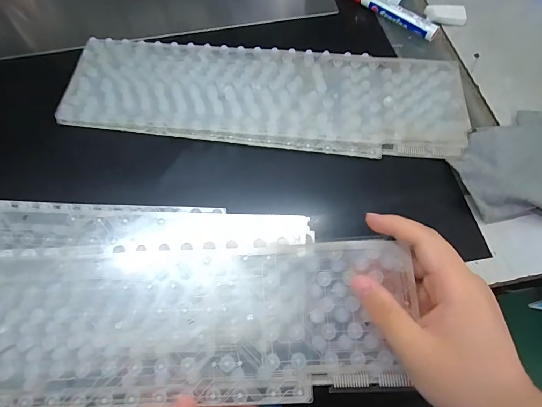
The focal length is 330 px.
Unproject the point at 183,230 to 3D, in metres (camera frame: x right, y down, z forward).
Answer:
(-0.075, 0.023, 0.284)

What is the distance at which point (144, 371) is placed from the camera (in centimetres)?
24.1

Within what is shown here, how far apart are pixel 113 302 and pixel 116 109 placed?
198mm

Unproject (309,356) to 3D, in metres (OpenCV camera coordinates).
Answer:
(0.028, 0.112, 0.239)

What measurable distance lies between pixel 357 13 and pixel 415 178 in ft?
0.807

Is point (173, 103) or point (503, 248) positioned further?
point (173, 103)

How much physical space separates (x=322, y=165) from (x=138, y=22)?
46.8cm

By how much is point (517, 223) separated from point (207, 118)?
304 millimetres

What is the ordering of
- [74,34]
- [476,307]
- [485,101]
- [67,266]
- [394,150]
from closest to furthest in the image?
[476,307], [67,266], [394,150], [485,101], [74,34]

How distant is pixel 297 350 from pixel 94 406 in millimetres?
148

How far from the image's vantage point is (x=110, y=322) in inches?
9.94

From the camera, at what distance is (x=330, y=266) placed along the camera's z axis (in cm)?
25.3

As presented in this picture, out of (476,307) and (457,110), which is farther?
(457,110)

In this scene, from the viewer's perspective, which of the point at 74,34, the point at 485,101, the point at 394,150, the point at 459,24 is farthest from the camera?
the point at 74,34

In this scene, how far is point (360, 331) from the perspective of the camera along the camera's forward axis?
23.8 centimetres

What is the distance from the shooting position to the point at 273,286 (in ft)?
0.844

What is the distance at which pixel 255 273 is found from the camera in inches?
10.30

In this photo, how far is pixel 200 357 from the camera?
240 millimetres

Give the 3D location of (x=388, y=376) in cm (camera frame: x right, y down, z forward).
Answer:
(8.3, 12.2, 23.1)

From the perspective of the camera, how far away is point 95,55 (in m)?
0.372

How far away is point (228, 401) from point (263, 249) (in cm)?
11.1

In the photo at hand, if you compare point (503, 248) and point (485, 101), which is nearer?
point (503, 248)

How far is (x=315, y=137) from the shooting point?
319mm
